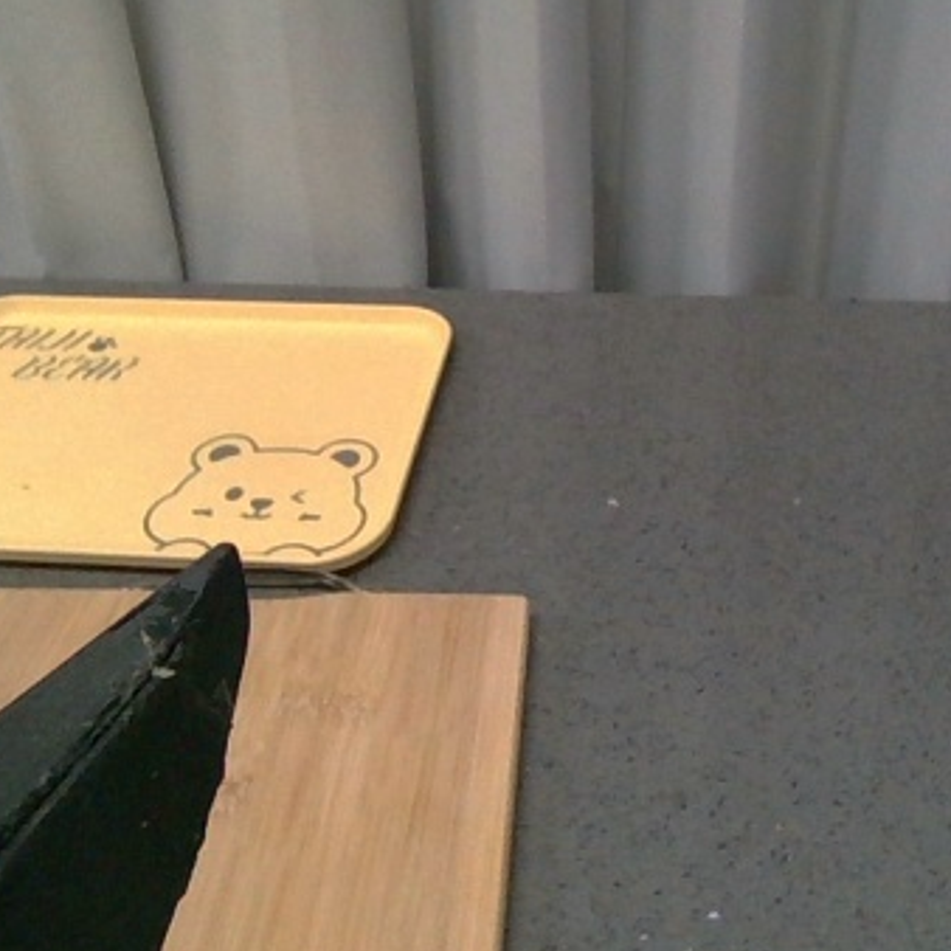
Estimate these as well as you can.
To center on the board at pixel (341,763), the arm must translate left.
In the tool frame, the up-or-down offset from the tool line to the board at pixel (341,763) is 26.4 cm down.
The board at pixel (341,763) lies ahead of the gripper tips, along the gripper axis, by 18.9 cm.
